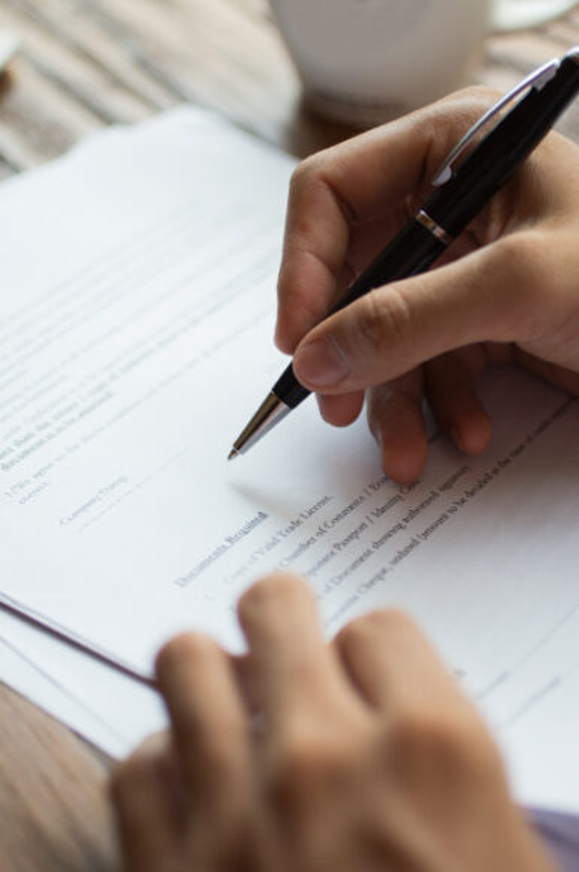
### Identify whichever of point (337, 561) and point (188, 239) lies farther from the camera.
Point (188, 239)

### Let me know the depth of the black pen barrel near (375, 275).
32.1 cm

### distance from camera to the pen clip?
32.4 cm

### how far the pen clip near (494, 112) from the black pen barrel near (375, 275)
4.8 cm

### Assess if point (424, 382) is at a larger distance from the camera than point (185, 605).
Yes

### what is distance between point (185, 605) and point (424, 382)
9.1 cm

